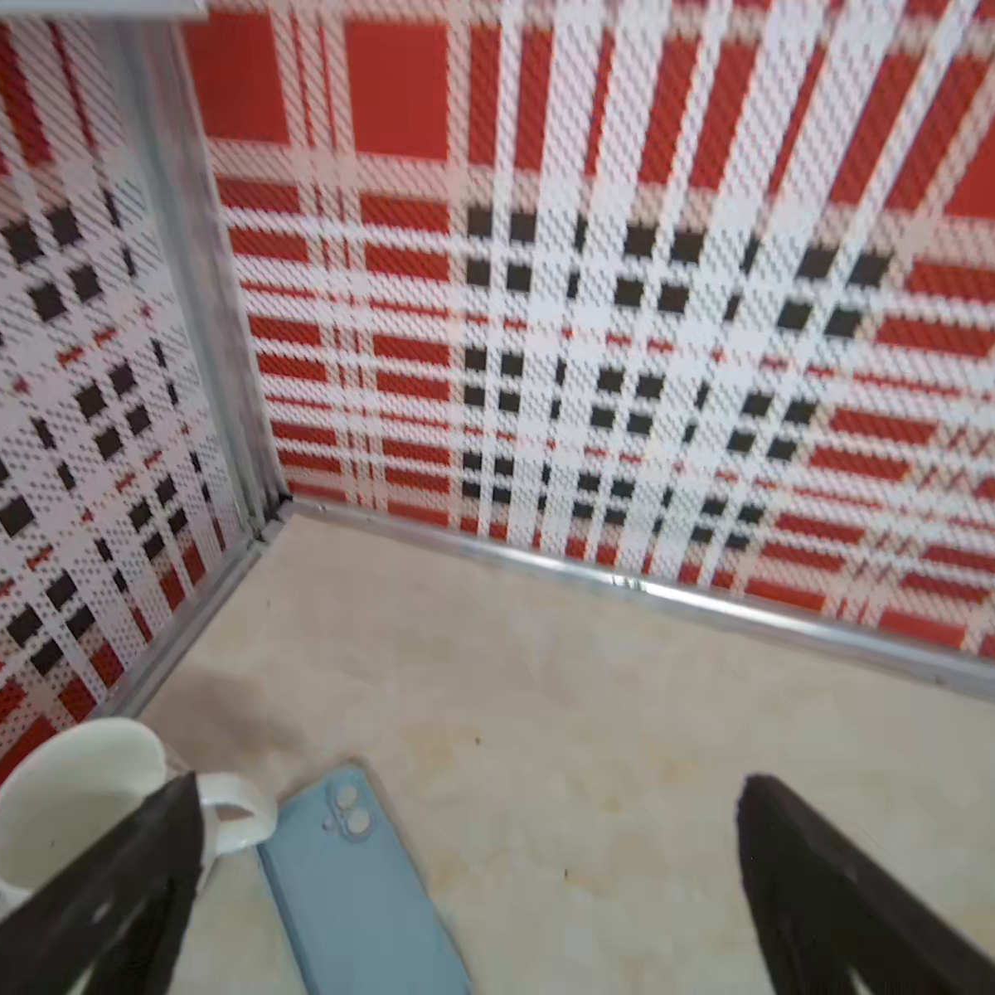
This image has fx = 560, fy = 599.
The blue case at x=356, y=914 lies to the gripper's left.
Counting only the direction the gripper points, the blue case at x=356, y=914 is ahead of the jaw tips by 12.6 cm.
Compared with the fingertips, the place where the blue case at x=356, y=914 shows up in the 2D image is lower.
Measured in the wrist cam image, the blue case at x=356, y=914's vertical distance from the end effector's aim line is 25.9 cm down.
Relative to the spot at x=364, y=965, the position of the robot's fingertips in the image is higher.
